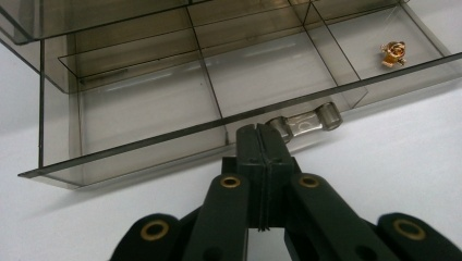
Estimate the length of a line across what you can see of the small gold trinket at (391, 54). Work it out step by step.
Physical size ≈ 1.1 cm
Edges: (385, 54), (404, 54)
Size in pixels = 404 - 385 = 19 px
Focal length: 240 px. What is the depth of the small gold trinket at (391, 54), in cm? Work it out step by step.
Distance from the camera = focal length * physical size / size in pixels = 240 * 1.1 / 19 = 13.9 cm
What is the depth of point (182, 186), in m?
0.117
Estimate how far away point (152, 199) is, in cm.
11.4
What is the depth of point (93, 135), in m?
0.128
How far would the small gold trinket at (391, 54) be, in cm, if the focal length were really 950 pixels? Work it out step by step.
Distance from the camera = focal length * physical size / size in pixels = 950 * 1.1 / 19 = 55.0 cm
